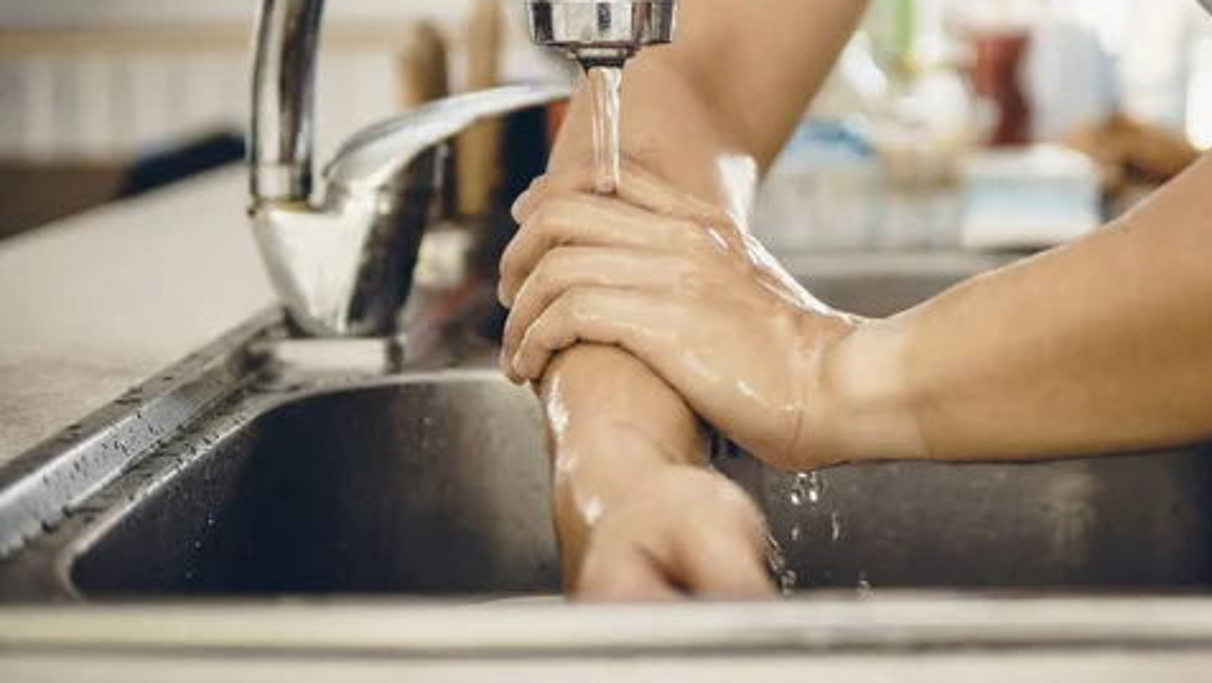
[request] How far does the faucet handle lever lie from the point of view of this shot in centimeters? Number only.
[reply] 101.7
[request] What depth would a depth sensor at the camera report for the stainless steel sink at 866,526 in centimeters? Number only.
[reply] 98.6
